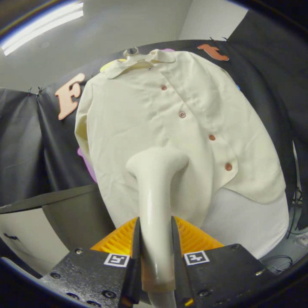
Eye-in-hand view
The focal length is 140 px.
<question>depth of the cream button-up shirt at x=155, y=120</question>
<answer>Roughly 28.9 centimeters</answer>
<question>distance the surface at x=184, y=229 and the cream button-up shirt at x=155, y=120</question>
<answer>Roughly 24.3 centimeters</answer>
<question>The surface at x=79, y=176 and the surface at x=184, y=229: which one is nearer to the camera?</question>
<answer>The surface at x=184, y=229</answer>
